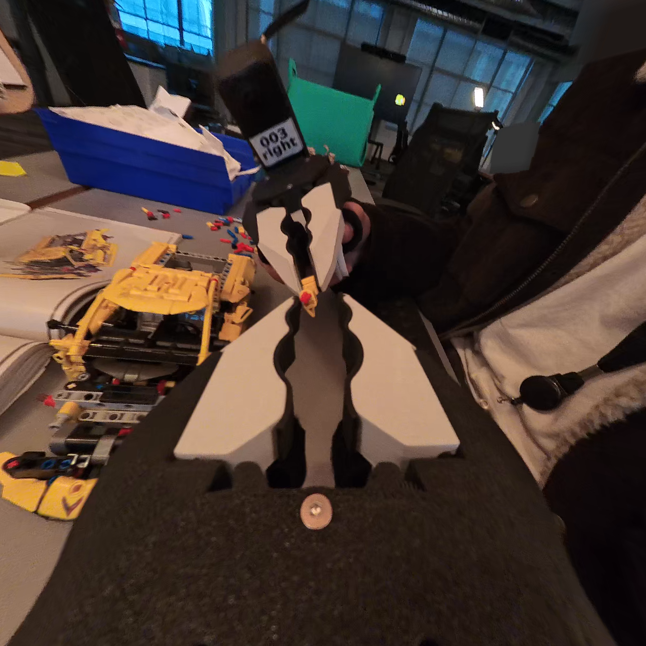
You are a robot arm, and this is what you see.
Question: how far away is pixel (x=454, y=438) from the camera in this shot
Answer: 6.7 cm

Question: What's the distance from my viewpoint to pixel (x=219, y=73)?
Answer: 18.3 cm

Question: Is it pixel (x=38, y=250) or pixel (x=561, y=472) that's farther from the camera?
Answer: pixel (x=38, y=250)

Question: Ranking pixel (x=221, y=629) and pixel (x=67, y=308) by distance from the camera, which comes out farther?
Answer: pixel (x=67, y=308)

